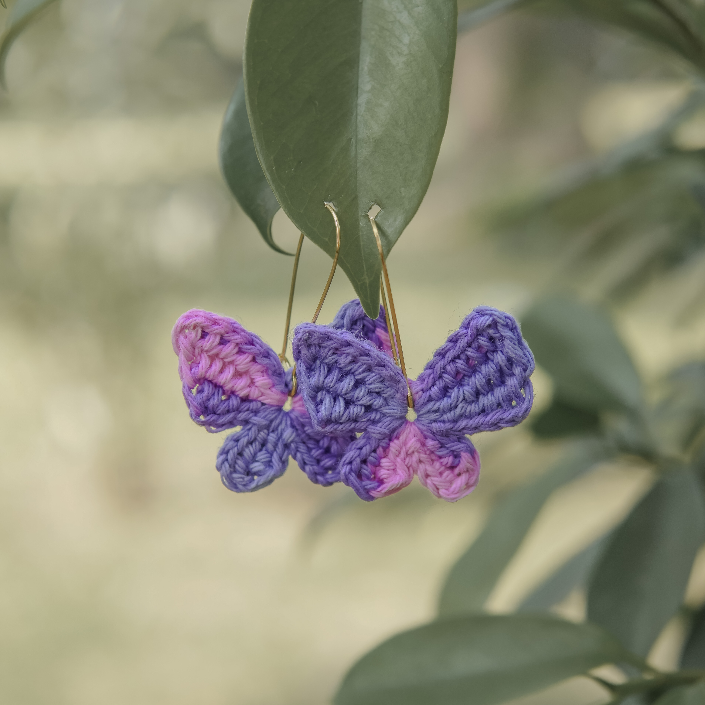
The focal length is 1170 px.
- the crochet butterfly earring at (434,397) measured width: 5.1 cm.
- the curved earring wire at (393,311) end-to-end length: 3.8 cm.
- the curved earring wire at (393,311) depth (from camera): 21.1 cm.
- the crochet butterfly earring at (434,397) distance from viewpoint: 22.4 cm.
